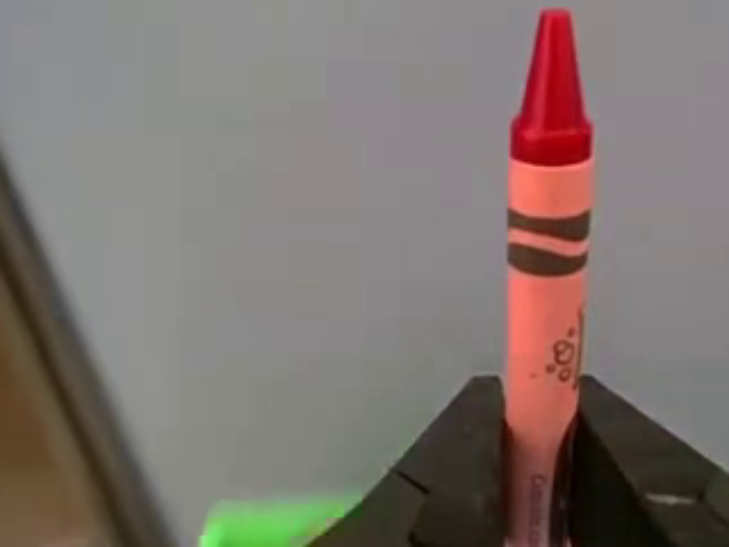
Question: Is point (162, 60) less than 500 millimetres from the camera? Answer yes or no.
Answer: yes

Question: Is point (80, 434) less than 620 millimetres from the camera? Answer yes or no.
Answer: yes

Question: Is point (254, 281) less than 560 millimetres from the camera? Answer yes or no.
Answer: yes

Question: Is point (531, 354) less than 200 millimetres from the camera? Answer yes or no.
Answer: yes

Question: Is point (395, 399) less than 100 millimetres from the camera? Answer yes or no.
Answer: no

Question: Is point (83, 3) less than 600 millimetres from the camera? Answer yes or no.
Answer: yes

